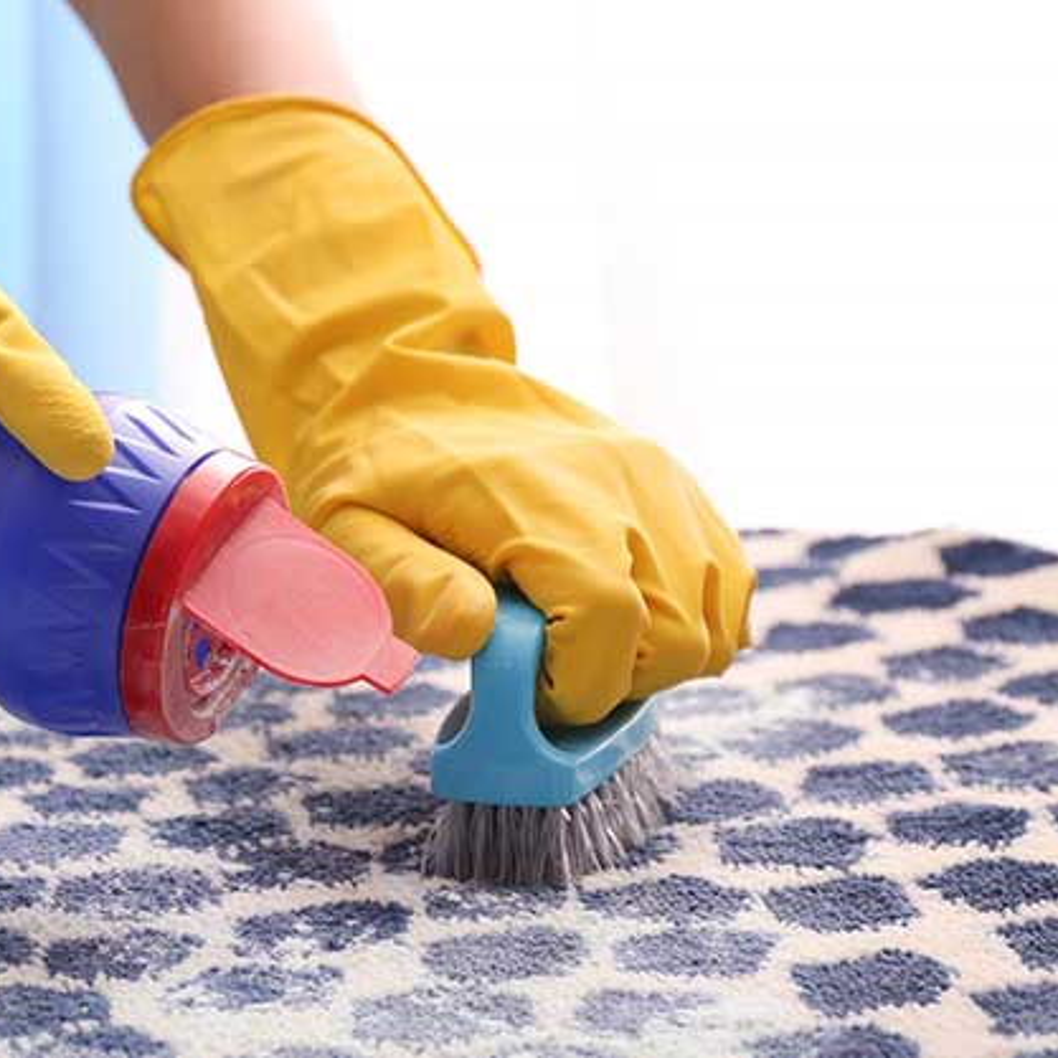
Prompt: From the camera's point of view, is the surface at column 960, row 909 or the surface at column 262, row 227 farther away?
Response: the surface at column 262, row 227

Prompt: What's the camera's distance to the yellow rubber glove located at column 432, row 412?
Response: 37.1in

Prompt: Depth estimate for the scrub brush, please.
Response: 33.9in

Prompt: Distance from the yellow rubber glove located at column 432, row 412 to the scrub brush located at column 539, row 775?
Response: 4.7in

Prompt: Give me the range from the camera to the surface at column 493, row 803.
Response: 34.1in

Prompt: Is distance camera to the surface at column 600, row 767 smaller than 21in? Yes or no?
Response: no

